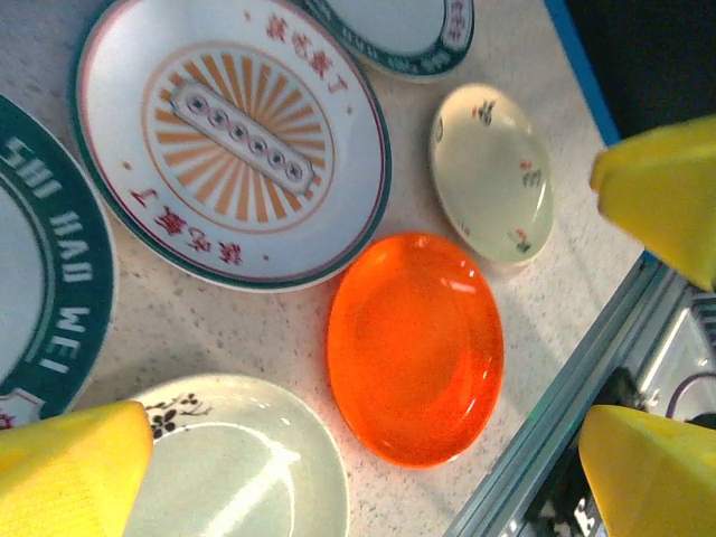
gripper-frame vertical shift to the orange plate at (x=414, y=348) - Down 0.110 m.
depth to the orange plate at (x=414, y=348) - 0.296 m.
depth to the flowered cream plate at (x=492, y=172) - 0.373 m.
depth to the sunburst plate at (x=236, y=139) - 0.244 m.
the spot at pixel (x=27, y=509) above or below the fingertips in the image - Below.
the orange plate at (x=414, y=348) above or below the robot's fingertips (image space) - Above.
